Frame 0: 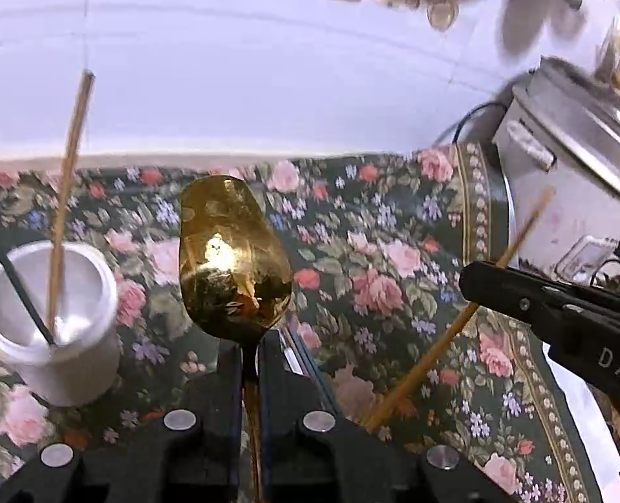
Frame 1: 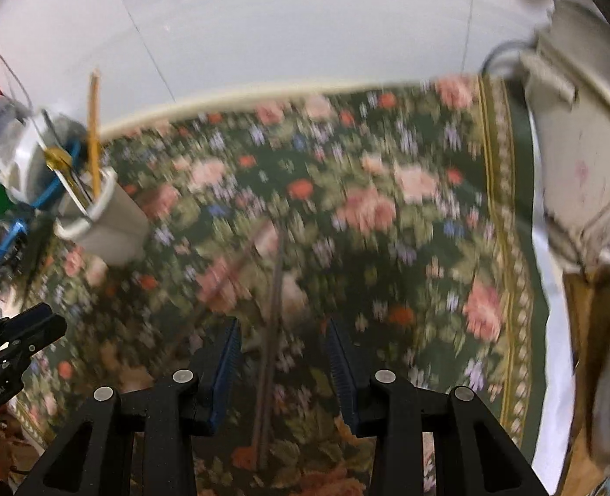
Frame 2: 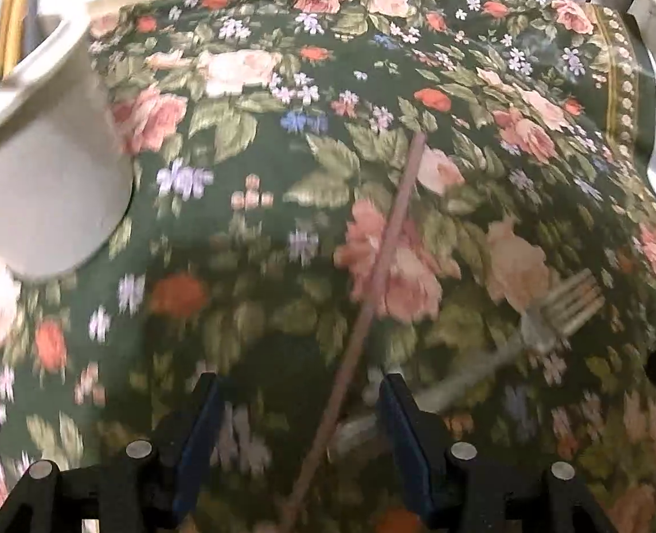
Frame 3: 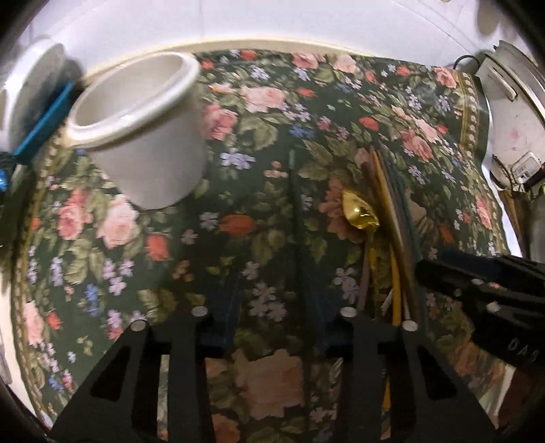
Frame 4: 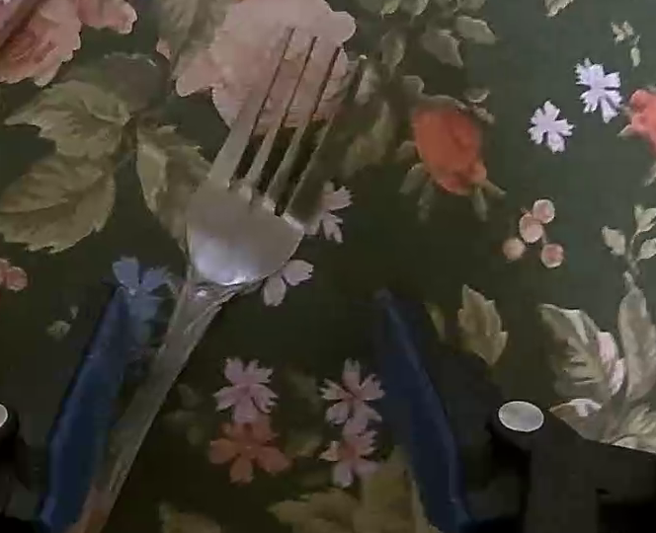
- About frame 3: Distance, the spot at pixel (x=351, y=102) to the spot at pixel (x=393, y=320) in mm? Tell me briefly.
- Approximately 257 mm.
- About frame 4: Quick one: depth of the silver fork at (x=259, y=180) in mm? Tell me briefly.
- 132 mm from the camera.
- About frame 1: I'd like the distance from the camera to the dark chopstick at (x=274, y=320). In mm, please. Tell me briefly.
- Roughly 231 mm from the viewpoint.
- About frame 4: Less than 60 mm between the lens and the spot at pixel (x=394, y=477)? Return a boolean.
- false
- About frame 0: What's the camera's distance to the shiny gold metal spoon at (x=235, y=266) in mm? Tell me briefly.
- About 109 mm.
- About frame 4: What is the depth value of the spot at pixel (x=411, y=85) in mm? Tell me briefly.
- It's roughly 135 mm from the lens.
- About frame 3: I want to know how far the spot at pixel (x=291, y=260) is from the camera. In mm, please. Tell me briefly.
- Around 144 mm.
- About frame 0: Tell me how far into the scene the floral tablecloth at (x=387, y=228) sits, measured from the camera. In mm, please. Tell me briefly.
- The floral tablecloth at (x=387, y=228) sits about 488 mm away.
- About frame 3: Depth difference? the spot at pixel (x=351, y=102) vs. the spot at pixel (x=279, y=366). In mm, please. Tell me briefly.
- Just about 120 mm.
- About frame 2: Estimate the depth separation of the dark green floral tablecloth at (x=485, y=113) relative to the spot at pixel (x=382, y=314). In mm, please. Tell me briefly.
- Roughly 79 mm.
